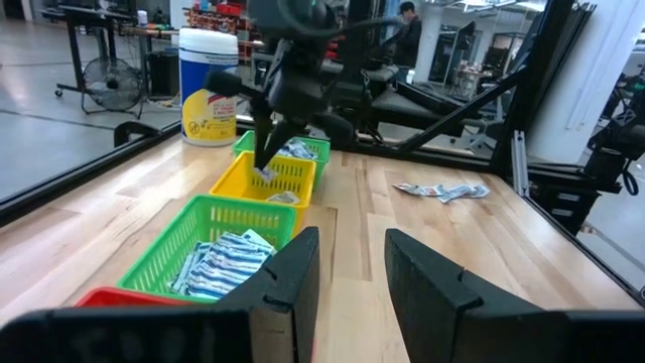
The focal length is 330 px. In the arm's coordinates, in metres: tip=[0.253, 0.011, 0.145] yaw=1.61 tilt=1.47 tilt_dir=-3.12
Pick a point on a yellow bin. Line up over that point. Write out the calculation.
Yellow bin: pixel (243, 187)
Going straight down, the gripper lands: below the image
Offset right in the image ≈ -0.115 m
Offset up in the image ≈ 0.363 m
Image right, in the arm's axes = (cos(yaw), sin(yaw)) = (cos(1.61), sin(1.61)) = (-0.039, 0.999)
Image up, in the arm's axes = (-sin(yaw), cos(yaw)) = (-0.999, -0.039)
Move = offset right × image right + offset up × image up = -0.115 × (-0.039, 0.999) + 0.363 × (-0.999, -0.039) = (-0.358, -0.129) m
Target = tip + move = (0.253, 0.011) + (-0.358, -0.129) = (-0.105, -0.118) m
Length of the move = √((-0.358)² + (-0.129)²) = 0.381 m
Lined up already (within 0.02 m)? 0.381 ≥ 0.02, so no
